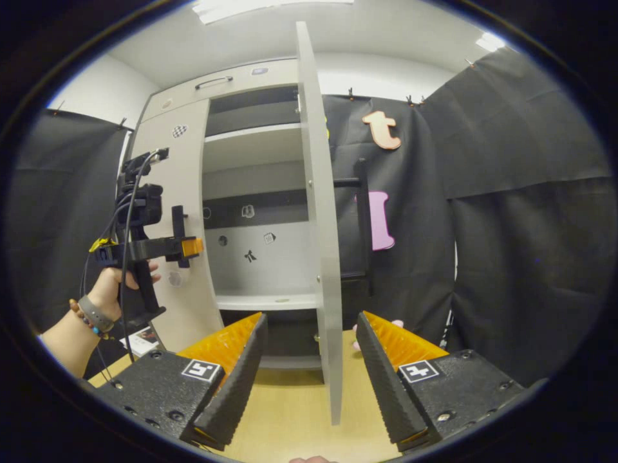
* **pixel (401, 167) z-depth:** 919 mm
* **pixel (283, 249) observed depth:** 706 mm
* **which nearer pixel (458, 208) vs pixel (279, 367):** Pixel (279, 367)
